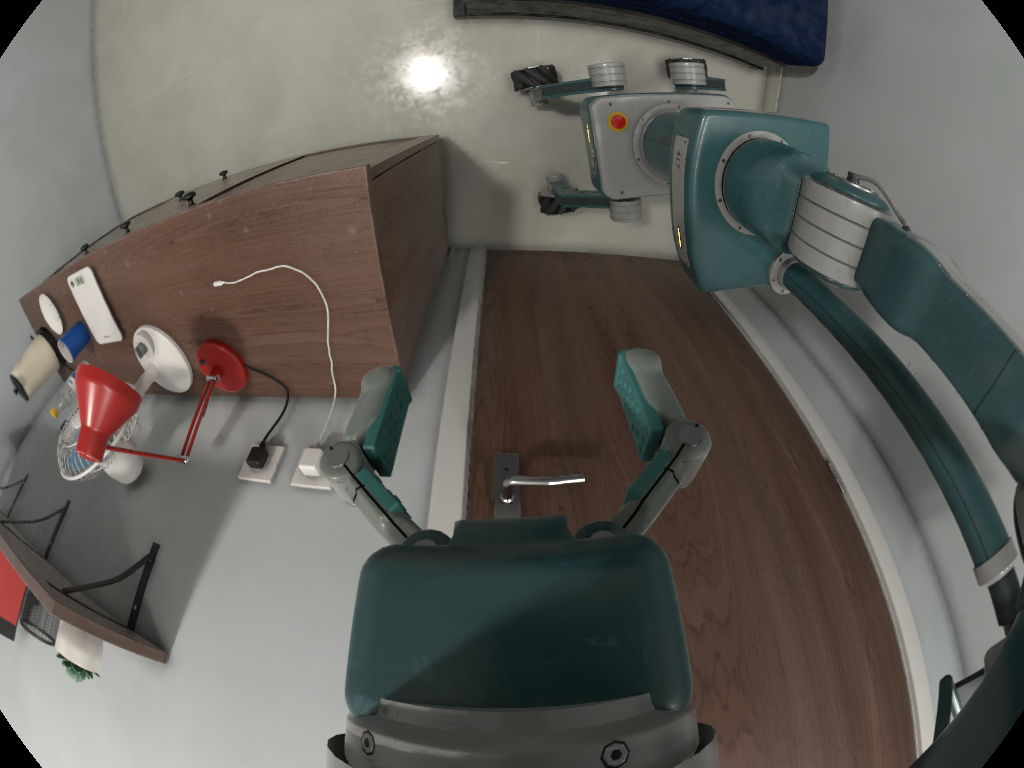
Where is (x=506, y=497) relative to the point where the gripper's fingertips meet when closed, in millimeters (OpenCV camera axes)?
(-8, 180, 429)

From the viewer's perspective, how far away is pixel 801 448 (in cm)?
63.2

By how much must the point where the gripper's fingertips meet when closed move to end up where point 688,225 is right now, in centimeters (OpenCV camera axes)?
(25.5, -22.5, 33.2)

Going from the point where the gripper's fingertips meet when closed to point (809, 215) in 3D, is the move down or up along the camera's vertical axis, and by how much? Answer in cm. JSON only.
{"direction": "up", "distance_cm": 17.1}

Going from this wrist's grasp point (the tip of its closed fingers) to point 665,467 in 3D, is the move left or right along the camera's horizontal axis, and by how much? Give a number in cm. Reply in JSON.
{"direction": "right", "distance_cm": 3.7}

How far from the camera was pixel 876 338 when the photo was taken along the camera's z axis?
302 millimetres

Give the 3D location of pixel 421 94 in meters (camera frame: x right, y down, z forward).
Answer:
(-0.295, -0.942, 0.904)

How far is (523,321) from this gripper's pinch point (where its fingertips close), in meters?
0.841

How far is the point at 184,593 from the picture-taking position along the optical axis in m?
0.364

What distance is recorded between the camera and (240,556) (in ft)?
1.443

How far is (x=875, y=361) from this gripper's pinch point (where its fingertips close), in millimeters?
488

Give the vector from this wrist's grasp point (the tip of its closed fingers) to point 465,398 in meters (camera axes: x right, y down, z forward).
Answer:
(-0.091, 0.032, 0.595)

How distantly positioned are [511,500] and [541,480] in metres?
0.069

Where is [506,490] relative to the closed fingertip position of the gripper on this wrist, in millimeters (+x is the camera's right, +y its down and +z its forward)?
(-8, 164, 415)

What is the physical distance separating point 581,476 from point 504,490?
11.8 centimetres

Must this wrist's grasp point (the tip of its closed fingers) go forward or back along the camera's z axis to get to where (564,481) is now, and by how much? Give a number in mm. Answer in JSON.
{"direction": "forward", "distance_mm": 405}

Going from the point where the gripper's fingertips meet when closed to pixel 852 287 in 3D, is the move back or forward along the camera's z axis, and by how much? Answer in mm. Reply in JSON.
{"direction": "forward", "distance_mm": 140}

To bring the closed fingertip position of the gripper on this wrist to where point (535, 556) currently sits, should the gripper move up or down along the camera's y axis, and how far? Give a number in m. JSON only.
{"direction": "down", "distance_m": 0.032}

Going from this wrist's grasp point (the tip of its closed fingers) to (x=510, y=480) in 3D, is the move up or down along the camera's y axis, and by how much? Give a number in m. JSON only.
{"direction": "down", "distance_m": 0.145}
